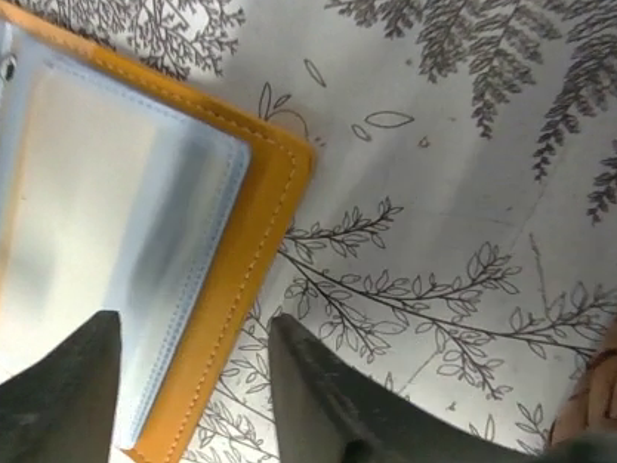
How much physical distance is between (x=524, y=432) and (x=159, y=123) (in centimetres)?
10.7

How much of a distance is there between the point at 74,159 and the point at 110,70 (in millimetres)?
25

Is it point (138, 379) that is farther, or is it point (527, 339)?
point (138, 379)

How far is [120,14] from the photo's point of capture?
0.143 meters

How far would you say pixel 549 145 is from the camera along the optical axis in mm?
129

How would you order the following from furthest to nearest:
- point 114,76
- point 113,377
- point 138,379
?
point 138,379
point 114,76
point 113,377

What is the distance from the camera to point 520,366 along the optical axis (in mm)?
144

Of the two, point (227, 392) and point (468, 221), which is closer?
point (468, 221)

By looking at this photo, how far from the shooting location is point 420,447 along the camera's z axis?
0.245ft

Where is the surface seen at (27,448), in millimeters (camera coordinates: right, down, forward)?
(-31, 24, 66)

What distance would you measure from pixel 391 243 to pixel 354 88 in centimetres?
3.4

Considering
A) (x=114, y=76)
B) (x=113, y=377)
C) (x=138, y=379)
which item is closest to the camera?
(x=113, y=377)

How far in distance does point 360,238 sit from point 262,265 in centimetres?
2.4

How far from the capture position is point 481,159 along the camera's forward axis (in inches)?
5.24

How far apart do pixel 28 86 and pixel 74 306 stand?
60mm

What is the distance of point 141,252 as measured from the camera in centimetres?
15.8

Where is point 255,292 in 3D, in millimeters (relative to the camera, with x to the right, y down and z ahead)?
(-13, 15, 155)

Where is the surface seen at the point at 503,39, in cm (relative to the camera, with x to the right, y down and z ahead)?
(3.5, -3.5, 12.6)

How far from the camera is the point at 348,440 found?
76 mm

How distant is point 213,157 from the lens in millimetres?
147

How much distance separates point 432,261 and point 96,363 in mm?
73

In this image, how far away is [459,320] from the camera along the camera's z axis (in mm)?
144
